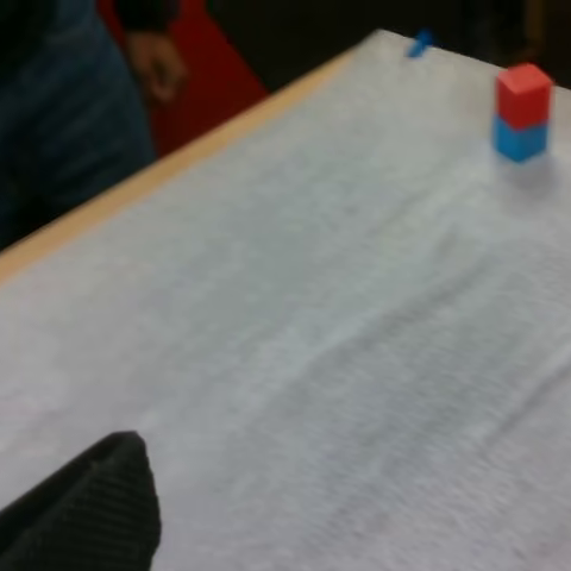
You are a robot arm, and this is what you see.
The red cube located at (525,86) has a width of 5 cm.
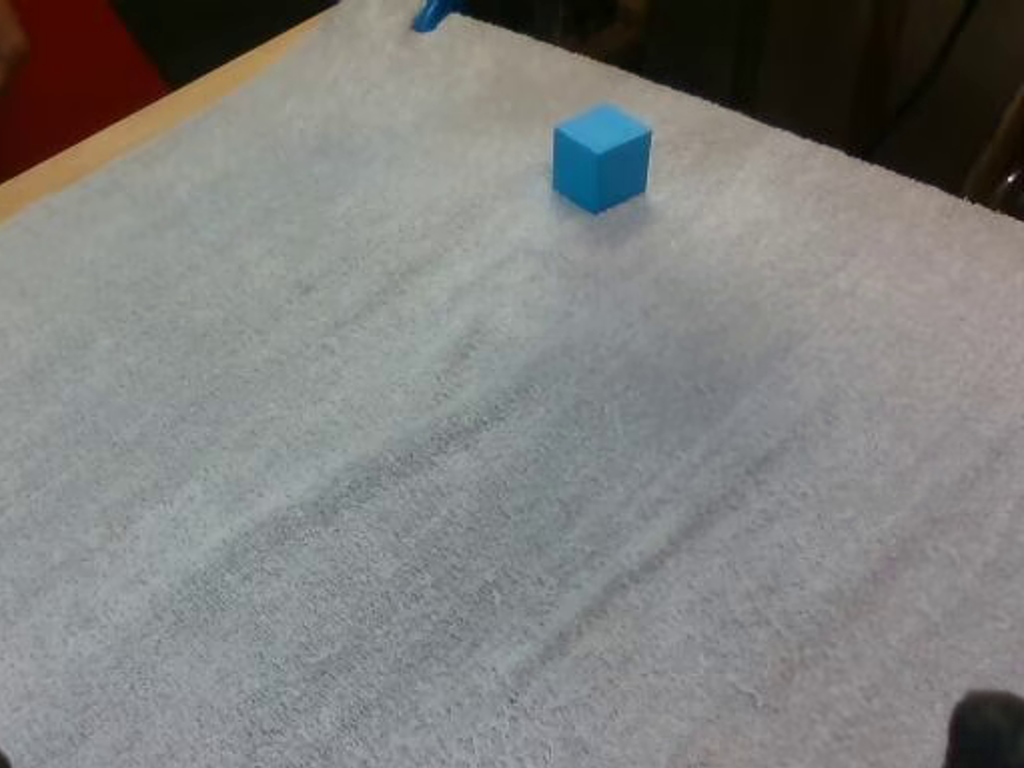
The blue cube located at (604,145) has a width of 5 cm.
